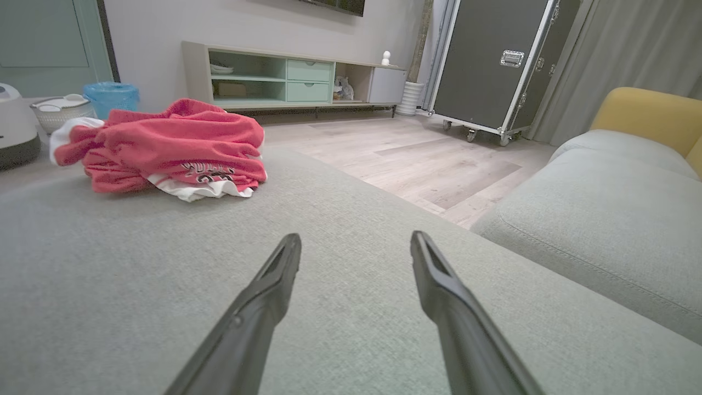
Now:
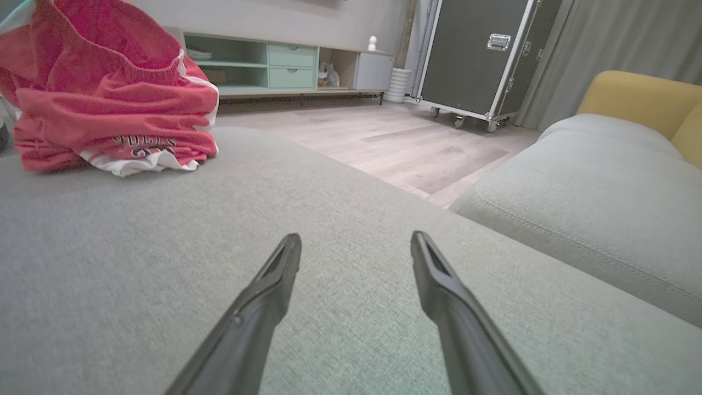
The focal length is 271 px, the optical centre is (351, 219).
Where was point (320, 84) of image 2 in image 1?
[335, 98]
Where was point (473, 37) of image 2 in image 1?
[487, 53]
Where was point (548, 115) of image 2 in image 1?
[560, 129]
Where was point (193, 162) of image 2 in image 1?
[248, 189]
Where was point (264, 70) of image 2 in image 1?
[282, 84]
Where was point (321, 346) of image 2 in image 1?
[396, 368]
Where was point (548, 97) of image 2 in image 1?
[561, 112]
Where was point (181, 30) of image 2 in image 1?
[206, 47]
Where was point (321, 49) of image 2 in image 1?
[337, 64]
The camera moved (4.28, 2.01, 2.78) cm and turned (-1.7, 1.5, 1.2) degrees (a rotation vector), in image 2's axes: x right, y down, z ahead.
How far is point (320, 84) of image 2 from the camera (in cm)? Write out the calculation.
In image 1: (335, 98)
Lens distortion: small
With the camera's turn undone = (335, 98) rotated by (1.7, -1.5, -1.2) degrees = (325, 88)
Parallax in x = 325 - 320 = 5 px, too small to triangulate
Depth by eye: about 251.4 cm
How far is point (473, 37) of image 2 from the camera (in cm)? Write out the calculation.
In image 1: (487, 53)
Lens distortion: small
With the camera's turn undone = (487, 53) rotated by (1.7, -1.5, -1.2) degrees = (477, 41)
Parallax in x = 477 - 473 = 4 px, too small to triangulate
Depth by eye: about 212.4 cm
